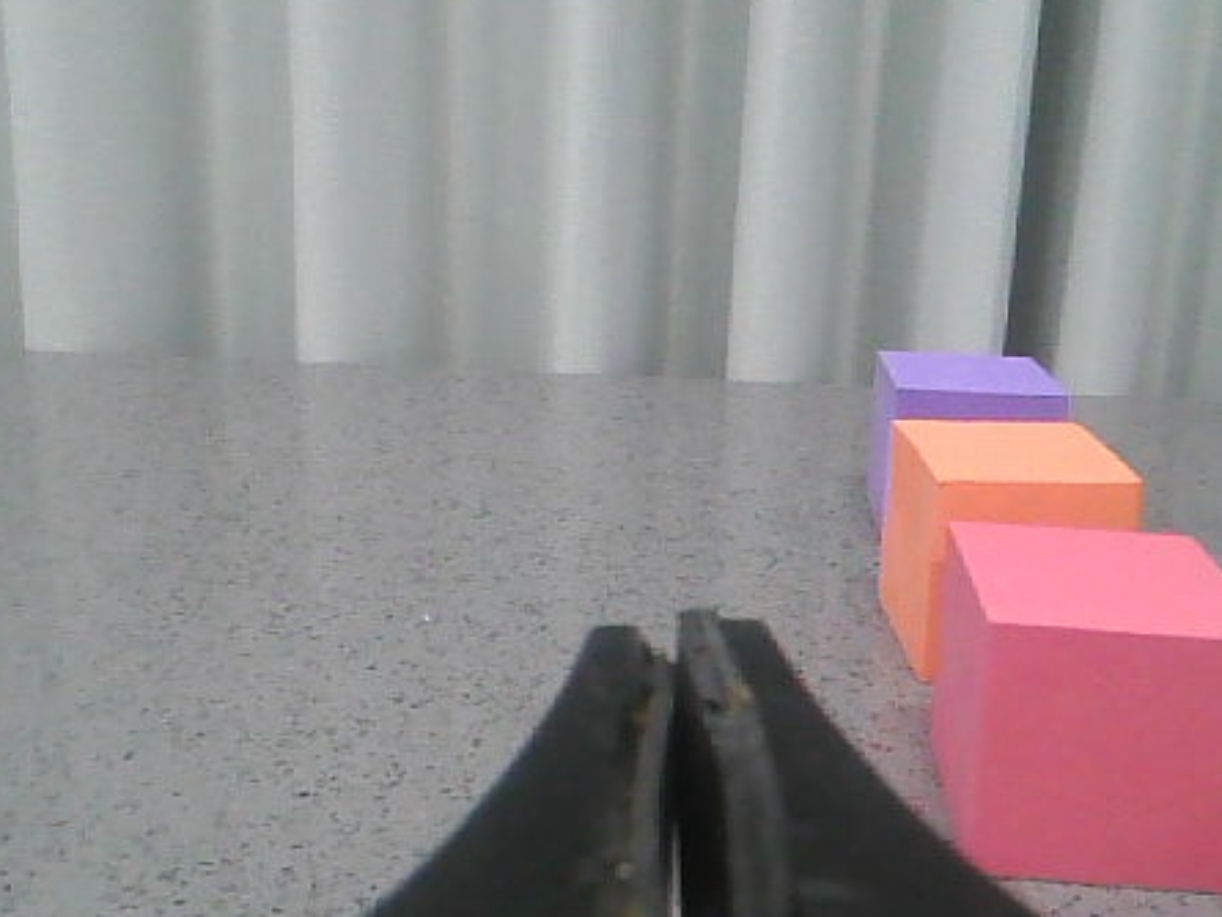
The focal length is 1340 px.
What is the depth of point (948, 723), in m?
0.330
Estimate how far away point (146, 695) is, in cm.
36.5
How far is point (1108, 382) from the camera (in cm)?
72.6
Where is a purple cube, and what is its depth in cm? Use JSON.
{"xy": [921, 385], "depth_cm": 48.3}
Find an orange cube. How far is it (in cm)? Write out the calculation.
Position in the image: (1042, 473)
Opposite edges: (882, 573), (1084, 425)
Size in the image = sqrt((1084 - 882)^2 + (573 - 425)^2) = 250 px
Real size: about 7.8 cm
Depth = focal length * real size / size in the image = 1340 * 7.8 / 250 = 41.8 cm
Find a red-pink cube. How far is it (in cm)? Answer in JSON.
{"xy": [1110, 665], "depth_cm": 28.4}
